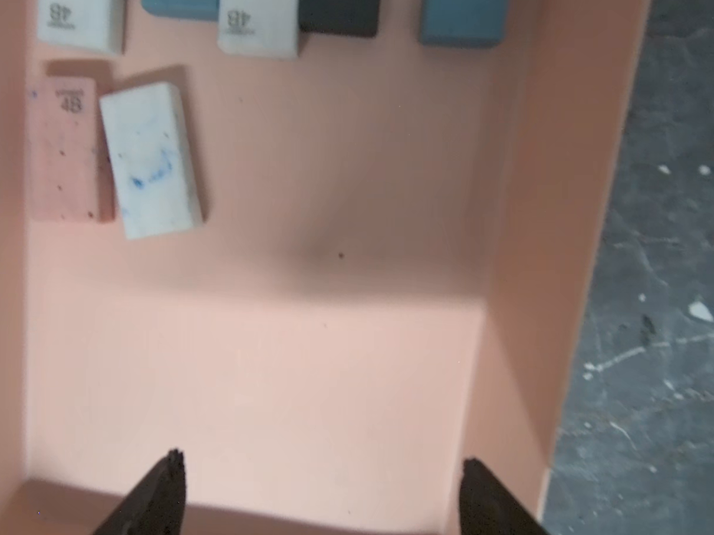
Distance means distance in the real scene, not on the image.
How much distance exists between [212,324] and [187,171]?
0.05m

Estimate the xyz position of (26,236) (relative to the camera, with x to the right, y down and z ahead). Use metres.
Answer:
(-0.118, -0.010, 0.133)

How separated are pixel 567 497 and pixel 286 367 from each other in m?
0.12

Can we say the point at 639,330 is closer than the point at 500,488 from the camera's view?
No

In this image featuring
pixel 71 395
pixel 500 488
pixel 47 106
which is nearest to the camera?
pixel 500 488

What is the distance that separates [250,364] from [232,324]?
16 mm

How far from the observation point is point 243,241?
0.458 ft

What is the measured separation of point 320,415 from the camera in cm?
15.2

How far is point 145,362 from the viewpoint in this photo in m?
0.14

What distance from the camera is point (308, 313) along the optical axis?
0.14 m

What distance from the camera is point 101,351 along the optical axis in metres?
0.14

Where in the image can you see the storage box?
[272, 362]

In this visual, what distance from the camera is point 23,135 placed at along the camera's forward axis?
12.7 cm

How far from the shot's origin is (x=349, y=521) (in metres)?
0.16

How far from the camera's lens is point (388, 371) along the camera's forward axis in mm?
151

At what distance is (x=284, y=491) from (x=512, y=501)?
104mm

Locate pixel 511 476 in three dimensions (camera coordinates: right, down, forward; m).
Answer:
(0.047, 0.060, 0.128)

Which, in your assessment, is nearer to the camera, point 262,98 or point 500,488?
point 500,488
